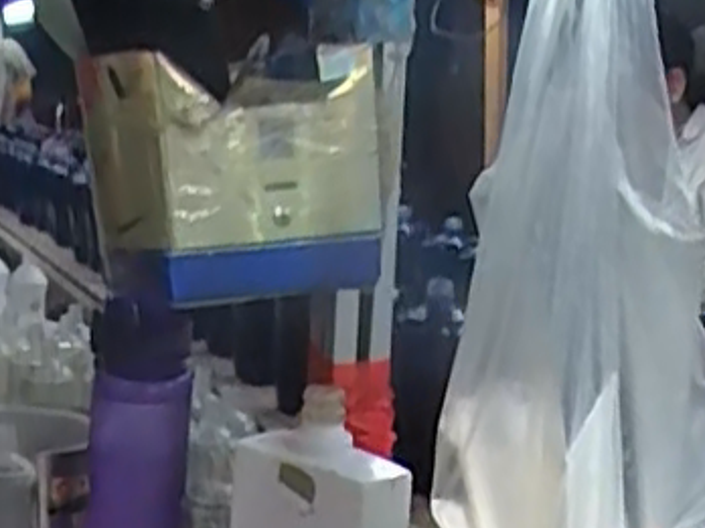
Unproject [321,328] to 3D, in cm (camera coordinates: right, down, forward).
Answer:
(-2.0, 4.0, 71.3)

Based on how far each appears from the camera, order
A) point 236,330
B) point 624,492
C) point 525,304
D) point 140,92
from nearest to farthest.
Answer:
point 525,304 < point 624,492 < point 140,92 < point 236,330

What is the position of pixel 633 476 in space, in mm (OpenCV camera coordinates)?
(136, 104, 563)

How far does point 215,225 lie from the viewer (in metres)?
0.63

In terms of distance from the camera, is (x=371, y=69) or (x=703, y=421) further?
(x=371, y=69)

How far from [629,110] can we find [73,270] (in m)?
1.80

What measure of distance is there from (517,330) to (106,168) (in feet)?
1.00

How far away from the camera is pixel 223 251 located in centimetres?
63.4

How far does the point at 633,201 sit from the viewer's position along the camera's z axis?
51.1 centimetres

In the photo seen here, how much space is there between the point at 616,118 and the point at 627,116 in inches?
0.40

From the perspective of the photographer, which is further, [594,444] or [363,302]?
[363,302]

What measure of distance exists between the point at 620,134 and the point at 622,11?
2.07 inches

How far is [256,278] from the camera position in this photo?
64.8 cm

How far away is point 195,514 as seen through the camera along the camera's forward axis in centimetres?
81.8

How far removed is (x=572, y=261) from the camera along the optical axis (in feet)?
1.62

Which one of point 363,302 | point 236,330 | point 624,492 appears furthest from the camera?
point 236,330

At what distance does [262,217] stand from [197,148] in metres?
0.05

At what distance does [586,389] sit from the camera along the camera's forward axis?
0.50m

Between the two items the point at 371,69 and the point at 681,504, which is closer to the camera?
the point at 681,504

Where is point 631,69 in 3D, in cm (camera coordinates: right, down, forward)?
(12.2, -8.5, 51.8)

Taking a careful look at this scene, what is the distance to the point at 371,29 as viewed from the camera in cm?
69.9

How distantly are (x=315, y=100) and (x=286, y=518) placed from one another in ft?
0.80

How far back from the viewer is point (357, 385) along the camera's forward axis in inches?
28.60
